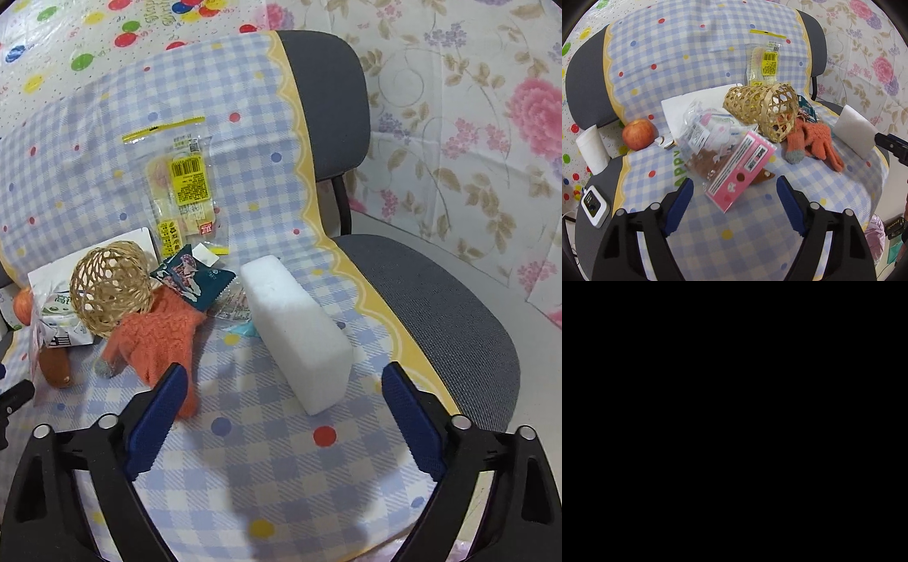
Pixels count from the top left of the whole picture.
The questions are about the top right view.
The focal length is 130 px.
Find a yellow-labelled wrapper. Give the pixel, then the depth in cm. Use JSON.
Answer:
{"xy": [764, 63], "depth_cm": 29.3}

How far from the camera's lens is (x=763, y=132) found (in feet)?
0.640

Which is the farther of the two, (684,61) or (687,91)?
(687,91)

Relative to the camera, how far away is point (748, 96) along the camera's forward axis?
0.201 meters

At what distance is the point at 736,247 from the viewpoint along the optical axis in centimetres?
10.8

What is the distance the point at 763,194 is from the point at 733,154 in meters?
0.062

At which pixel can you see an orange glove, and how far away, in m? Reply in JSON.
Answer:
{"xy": [813, 138], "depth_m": 0.179}

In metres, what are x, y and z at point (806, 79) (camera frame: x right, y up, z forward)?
(0.244, 0.226, 0.365)

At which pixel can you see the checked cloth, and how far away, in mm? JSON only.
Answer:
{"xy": [748, 233], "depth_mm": 117}

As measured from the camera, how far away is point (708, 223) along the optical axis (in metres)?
0.131

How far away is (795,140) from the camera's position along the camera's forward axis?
0.599 feet

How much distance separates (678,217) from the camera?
0.239ft

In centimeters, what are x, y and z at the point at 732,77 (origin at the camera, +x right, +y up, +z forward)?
(-0.6, 16.7, 29.8)

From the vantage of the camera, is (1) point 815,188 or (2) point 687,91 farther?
(2) point 687,91

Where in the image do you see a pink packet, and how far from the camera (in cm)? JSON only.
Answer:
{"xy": [741, 166], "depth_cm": 13.5}

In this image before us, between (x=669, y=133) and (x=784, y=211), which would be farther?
(x=669, y=133)

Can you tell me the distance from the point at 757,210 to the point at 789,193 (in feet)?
0.218

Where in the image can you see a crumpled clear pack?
(704,130)

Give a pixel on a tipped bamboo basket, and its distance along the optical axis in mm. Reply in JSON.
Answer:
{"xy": [763, 108], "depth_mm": 175}

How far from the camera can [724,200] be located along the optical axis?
0.460 ft

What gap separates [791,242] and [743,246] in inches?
2.01

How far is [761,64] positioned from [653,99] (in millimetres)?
275

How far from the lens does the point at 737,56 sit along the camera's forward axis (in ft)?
0.875
